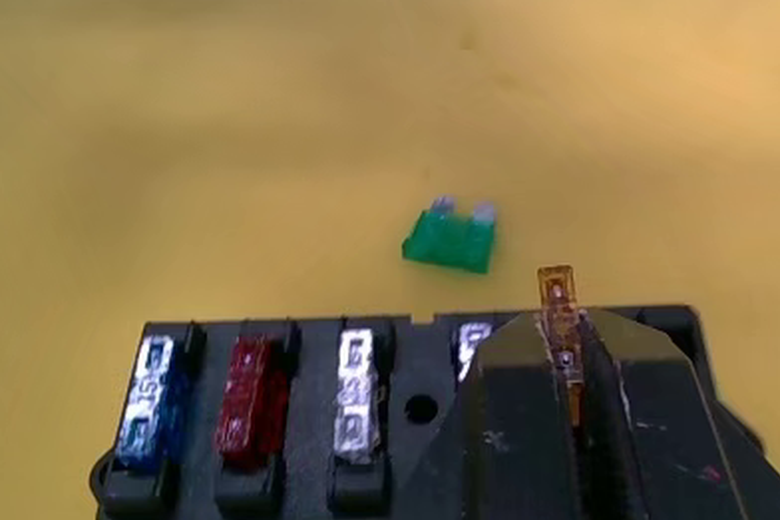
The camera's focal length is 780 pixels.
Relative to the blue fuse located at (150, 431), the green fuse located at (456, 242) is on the right in the image.
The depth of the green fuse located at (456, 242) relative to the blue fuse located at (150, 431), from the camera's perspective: farther.
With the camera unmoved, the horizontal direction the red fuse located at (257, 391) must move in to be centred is right.
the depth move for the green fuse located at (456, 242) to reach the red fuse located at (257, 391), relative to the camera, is closer
